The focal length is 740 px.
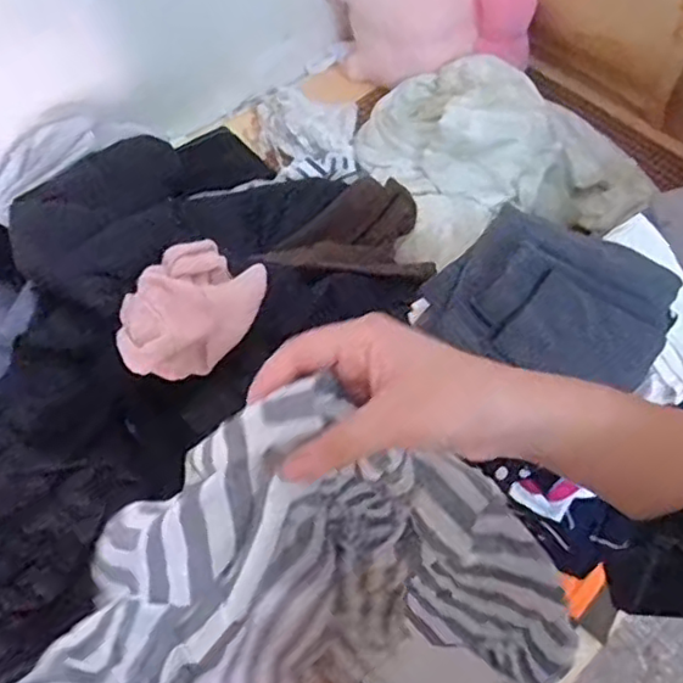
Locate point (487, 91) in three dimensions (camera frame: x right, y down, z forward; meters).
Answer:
(0.285, -0.486, 1.398)

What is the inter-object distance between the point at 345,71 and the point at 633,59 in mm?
607

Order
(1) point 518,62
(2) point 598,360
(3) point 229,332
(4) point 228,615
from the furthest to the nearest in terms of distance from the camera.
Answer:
(1) point 518,62
(3) point 229,332
(2) point 598,360
(4) point 228,615

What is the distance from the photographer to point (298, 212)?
3.919 feet

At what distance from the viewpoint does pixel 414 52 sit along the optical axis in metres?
1.521

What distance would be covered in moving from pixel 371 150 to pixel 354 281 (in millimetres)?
546

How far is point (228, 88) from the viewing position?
162.2cm

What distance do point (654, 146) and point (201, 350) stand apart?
1089mm

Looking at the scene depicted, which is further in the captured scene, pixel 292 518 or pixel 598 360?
pixel 598 360

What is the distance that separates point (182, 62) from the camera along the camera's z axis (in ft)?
5.224

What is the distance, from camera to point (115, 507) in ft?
3.010

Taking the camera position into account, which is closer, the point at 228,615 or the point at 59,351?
the point at 228,615

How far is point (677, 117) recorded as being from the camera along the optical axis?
4.736 feet

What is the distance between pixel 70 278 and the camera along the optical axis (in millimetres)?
1063

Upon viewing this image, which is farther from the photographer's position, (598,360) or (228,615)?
(598,360)

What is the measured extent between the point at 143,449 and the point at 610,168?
1.041 m

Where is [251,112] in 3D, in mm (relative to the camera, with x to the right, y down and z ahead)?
(-189, -480, 1526)

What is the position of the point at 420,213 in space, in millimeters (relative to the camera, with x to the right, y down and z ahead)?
(139, -224, 1273)

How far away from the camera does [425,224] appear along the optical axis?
49.15 inches

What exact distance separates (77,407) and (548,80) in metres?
1.211

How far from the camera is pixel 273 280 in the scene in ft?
3.407

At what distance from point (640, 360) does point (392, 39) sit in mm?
1031

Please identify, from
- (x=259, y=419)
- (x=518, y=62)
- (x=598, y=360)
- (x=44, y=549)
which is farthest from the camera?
(x=518, y=62)
